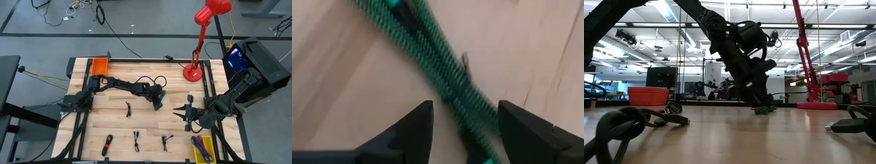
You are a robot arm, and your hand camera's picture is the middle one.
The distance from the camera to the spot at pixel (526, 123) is 7.7 centimetres.
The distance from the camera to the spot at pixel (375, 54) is 11.1 centimetres.
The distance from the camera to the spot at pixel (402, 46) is 10.8 centimetres.
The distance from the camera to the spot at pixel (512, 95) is 12.9 centimetres.
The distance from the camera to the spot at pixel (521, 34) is 13.5 centimetres.
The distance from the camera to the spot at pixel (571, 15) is 14.8 centimetres.
